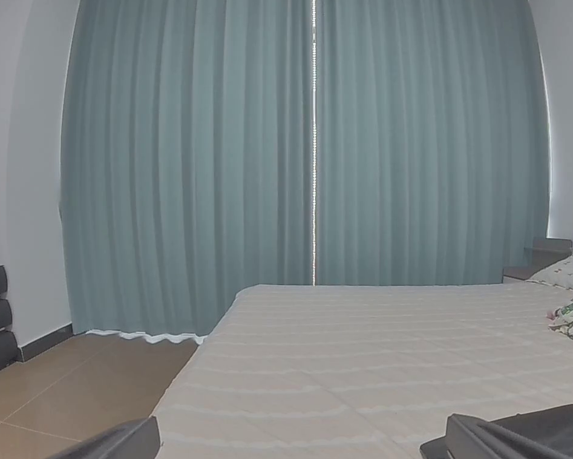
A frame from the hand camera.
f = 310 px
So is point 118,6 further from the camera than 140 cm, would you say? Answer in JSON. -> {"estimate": true}
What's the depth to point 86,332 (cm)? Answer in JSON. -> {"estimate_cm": 189.9}
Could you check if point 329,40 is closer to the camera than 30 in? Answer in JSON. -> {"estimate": false}
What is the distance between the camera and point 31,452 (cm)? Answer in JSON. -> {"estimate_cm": 68.8}
